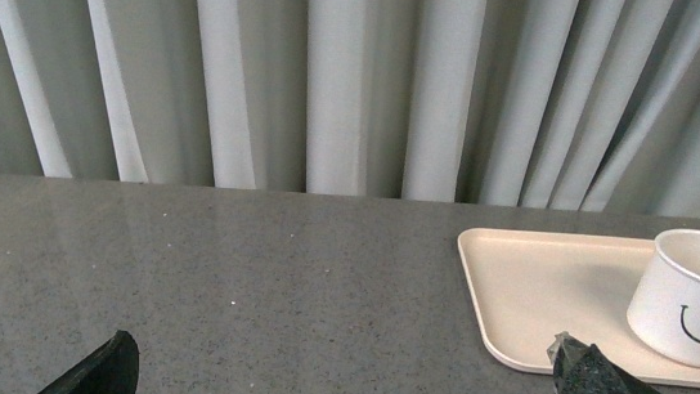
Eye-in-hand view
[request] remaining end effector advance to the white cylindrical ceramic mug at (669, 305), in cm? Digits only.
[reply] 25.3
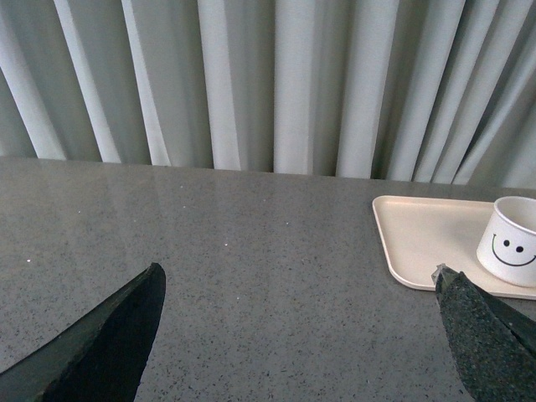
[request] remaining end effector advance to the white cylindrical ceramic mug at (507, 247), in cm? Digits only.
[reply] 25.6
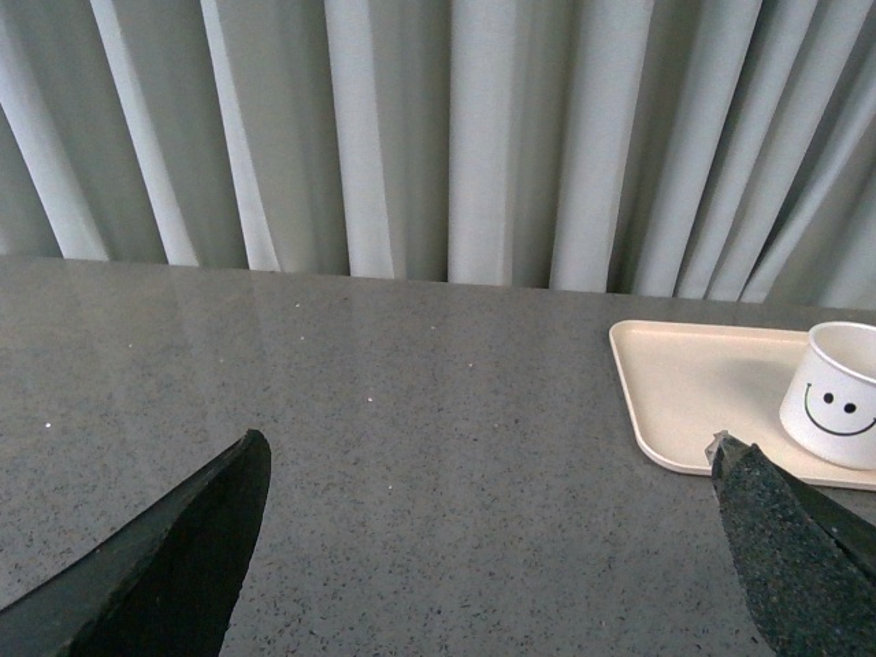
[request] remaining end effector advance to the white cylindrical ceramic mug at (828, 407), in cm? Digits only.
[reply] 25.4
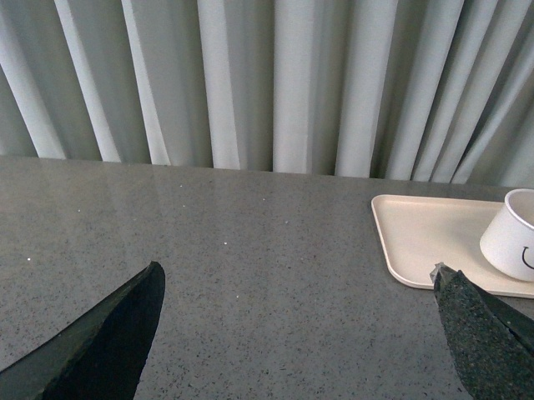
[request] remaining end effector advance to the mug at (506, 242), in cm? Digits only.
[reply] 25.5
